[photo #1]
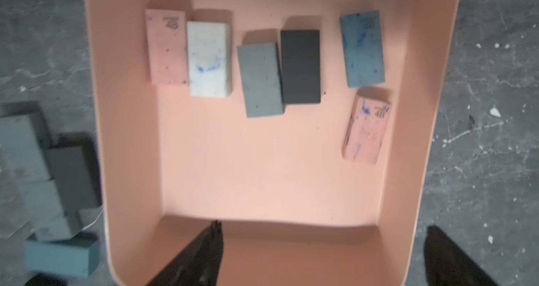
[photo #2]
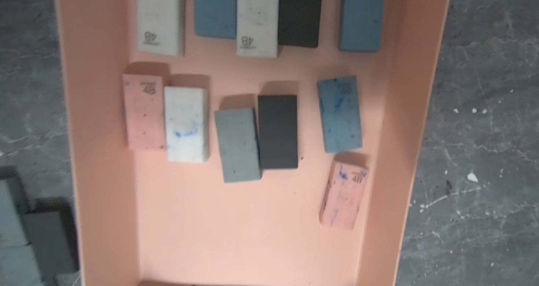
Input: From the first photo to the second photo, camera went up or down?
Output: up
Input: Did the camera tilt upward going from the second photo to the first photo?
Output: no
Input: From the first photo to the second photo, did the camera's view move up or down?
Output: up
